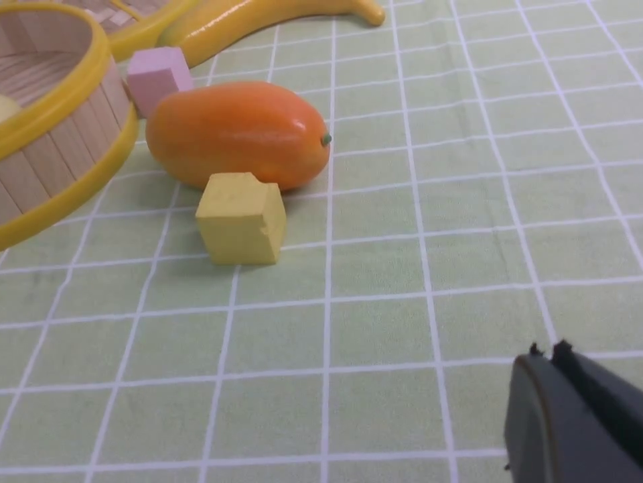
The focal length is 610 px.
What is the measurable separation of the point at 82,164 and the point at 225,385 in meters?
0.183

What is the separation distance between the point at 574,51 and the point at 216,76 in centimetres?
24.9

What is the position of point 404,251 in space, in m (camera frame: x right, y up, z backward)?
(0.041, -0.005, -0.303)

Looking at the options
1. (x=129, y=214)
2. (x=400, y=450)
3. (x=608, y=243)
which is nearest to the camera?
(x=400, y=450)

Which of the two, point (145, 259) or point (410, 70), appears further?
point (410, 70)

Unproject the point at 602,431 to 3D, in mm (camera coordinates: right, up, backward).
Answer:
(40, -27, -88)

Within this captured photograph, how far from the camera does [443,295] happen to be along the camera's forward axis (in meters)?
0.280

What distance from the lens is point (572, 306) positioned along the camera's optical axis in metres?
0.267

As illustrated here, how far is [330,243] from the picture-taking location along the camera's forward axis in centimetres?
31.4

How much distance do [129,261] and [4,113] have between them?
131mm

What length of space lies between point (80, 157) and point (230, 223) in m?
0.131

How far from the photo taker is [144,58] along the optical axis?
1.368ft

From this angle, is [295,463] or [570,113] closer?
[295,463]

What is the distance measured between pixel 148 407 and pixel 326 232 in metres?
0.124

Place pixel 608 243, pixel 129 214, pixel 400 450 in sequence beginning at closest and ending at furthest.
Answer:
pixel 400 450 < pixel 608 243 < pixel 129 214

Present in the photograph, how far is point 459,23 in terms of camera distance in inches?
17.81

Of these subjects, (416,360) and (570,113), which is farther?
(570,113)

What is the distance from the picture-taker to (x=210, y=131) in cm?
31.8

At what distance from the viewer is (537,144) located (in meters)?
0.346

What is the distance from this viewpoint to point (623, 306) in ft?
0.866

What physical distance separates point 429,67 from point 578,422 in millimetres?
360

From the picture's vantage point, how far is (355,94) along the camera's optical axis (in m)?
0.409

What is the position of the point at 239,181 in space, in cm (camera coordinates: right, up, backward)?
(-4.2, 3.1, -30.9)
